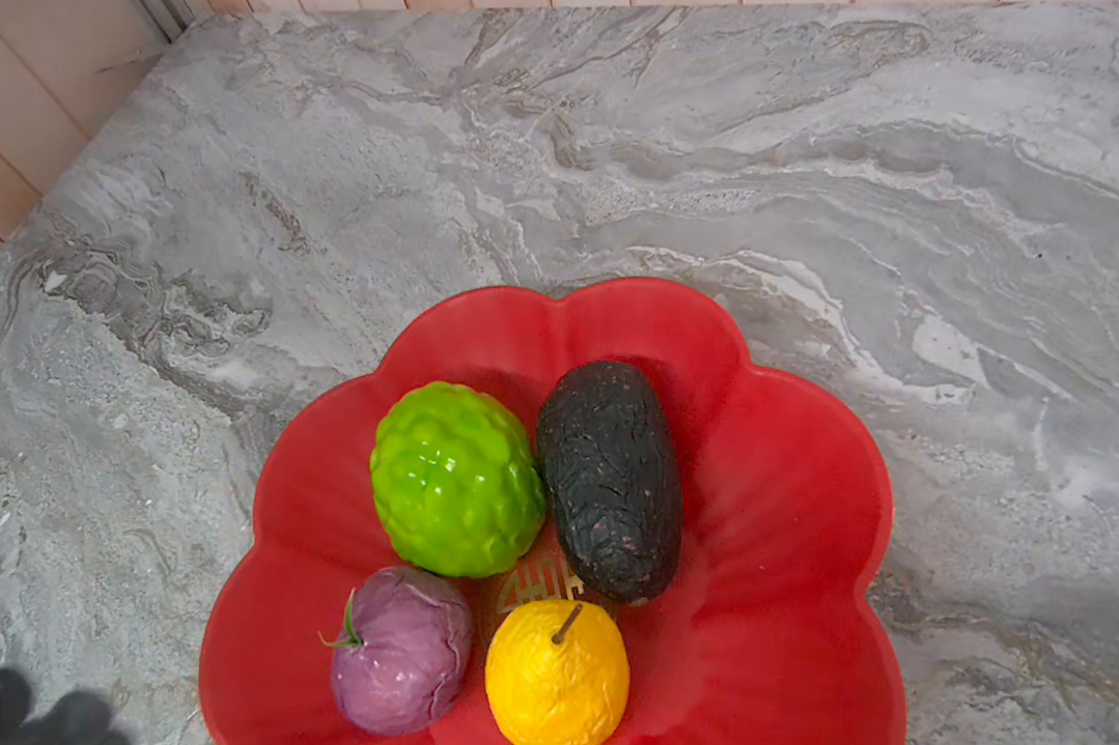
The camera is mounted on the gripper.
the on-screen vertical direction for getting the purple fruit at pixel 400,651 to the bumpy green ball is up
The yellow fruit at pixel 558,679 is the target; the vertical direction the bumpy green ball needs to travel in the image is down.
